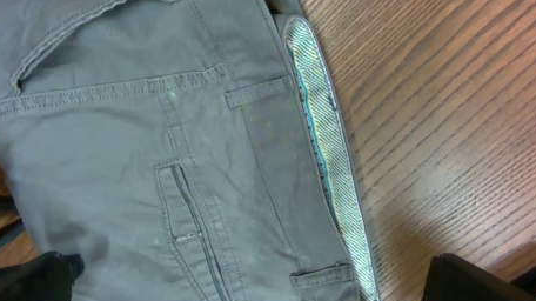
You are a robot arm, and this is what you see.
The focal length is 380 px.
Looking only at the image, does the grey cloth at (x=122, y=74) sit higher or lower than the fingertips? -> higher
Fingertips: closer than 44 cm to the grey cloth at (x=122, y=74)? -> yes
